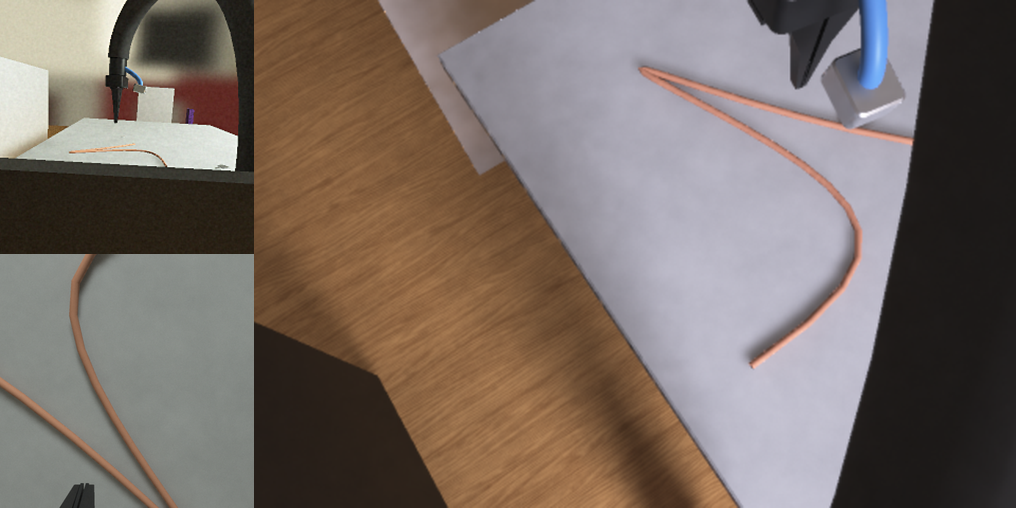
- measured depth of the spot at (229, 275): 17.5 centimetres
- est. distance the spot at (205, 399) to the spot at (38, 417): 13.4 centimetres
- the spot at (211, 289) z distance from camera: 17.7 centimetres
